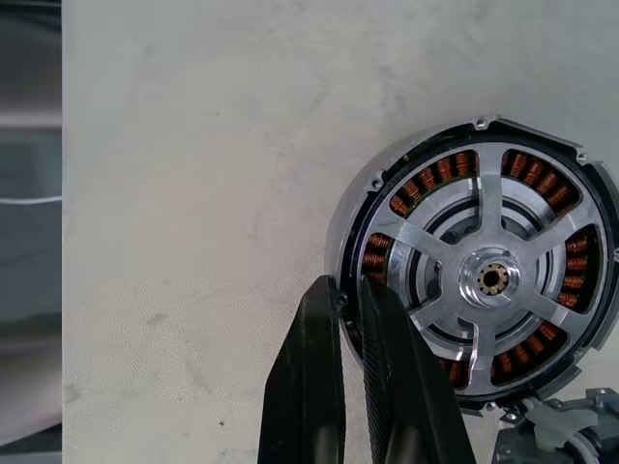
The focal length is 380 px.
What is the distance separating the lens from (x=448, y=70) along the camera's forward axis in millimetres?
151

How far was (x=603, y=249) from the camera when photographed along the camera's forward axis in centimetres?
10.0

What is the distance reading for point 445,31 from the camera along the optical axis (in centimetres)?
15.1

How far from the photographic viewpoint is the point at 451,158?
3.86 inches

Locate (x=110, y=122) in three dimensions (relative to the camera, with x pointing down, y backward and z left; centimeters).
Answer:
(-4.0, -14.2, 7.3)

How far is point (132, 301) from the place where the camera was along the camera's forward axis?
143mm

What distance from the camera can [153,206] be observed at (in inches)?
5.67

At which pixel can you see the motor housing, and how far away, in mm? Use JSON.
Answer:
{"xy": [360, 199], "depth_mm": 97}

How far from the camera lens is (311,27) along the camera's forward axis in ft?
0.48

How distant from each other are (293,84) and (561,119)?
10.8cm

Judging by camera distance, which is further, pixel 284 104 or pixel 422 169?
pixel 284 104

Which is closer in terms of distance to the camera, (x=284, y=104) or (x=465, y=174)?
(x=465, y=174)

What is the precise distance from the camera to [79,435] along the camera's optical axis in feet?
0.46

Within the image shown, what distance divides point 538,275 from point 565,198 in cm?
2.1

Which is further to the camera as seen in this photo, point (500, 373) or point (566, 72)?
point (566, 72)

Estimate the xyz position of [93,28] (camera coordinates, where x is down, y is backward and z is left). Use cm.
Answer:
(-7.5, -14.1, 7.9)

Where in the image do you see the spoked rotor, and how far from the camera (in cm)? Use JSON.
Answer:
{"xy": [490, 280], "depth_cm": 9.7}

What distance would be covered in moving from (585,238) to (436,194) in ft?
0.14
